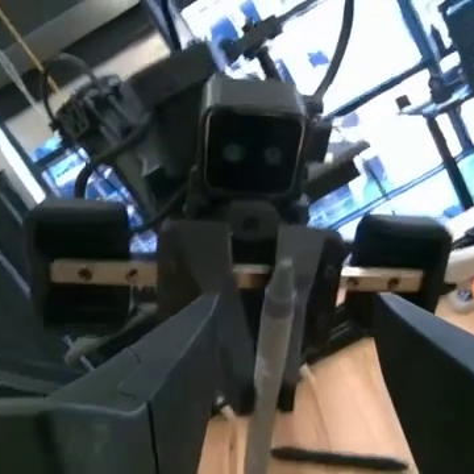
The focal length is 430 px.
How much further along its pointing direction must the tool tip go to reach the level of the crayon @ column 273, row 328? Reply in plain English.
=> Along the tool axis, the crayon @ column 273, row 328 sits beyond the tool tip by 1 cm.
